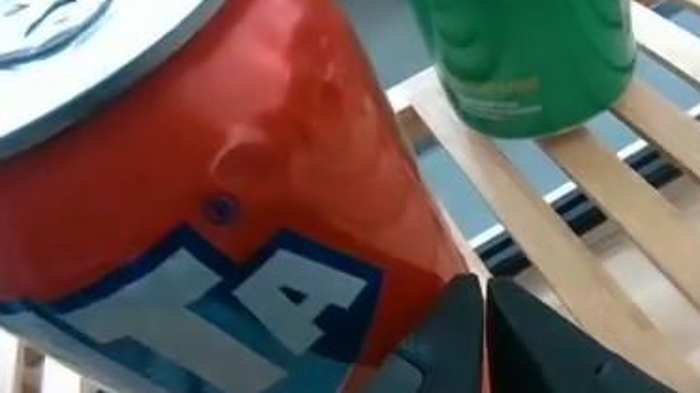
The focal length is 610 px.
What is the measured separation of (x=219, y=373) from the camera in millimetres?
93

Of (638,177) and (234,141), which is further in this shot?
(638,177)

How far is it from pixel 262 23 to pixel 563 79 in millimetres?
116

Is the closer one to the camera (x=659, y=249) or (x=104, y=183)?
(x=104, y=183)

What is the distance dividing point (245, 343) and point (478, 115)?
0.413 ft

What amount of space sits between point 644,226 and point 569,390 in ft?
0.383

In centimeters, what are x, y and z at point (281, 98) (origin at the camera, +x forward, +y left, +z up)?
(8.4, 0.9, 1.3)

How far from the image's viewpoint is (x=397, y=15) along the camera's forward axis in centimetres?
218.6

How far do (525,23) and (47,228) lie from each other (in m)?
0.128

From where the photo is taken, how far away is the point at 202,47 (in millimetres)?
82

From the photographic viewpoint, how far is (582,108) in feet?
0.598

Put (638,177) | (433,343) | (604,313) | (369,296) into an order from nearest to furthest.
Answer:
(433,343), (369,296), (604,313), (638,177)

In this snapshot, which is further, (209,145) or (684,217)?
(684,217)

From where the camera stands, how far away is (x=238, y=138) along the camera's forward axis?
8.1 centimetres

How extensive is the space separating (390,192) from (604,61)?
0.110 m

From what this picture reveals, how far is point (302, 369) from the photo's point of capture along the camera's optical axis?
0.096m

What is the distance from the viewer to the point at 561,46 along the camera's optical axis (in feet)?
0.546

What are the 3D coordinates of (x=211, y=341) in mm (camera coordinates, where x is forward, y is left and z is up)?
(90, 19, -21)

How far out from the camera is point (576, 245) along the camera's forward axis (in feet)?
0.553

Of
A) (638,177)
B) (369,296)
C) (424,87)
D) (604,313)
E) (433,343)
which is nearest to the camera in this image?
(433,343)

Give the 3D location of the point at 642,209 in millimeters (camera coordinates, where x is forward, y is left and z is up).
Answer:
(166, -84, -4)

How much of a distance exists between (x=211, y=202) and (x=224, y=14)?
0.026 metres

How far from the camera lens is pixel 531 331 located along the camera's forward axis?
78 millimetres
